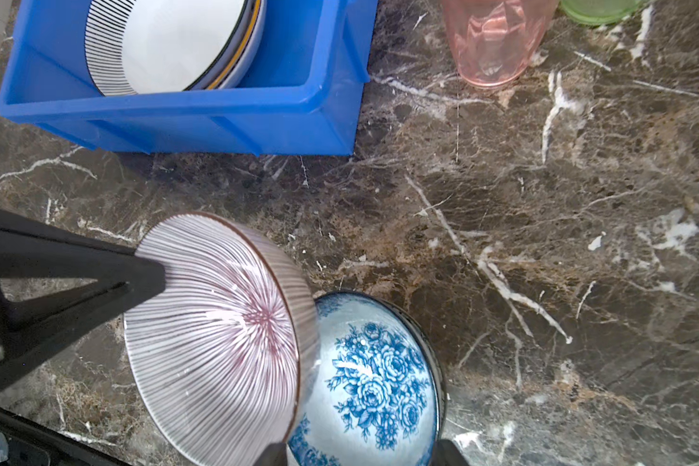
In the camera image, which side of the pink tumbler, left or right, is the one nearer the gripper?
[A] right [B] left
B
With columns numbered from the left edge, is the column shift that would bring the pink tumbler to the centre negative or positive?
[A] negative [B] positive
A
